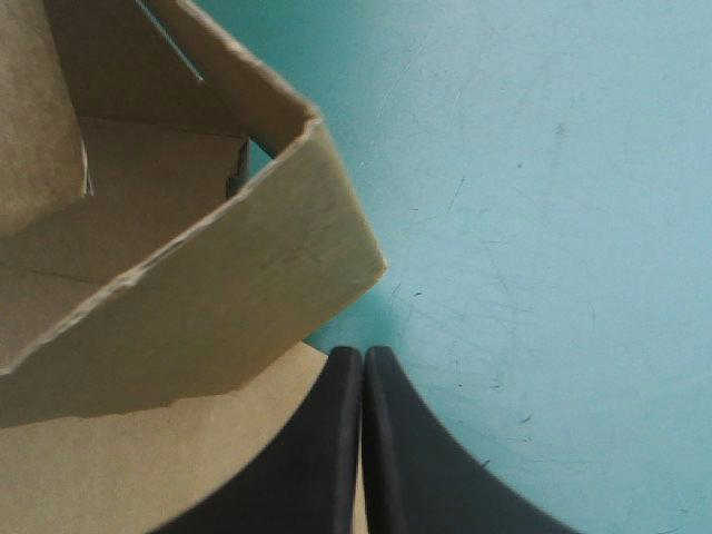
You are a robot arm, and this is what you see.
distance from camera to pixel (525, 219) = 346 mm.
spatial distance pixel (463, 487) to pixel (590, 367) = 277 mm.
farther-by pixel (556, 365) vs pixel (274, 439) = 235 mm.
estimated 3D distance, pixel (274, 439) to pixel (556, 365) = 271 mm.
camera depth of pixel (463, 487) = 69 mm.
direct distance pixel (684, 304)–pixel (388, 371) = 284 mm.
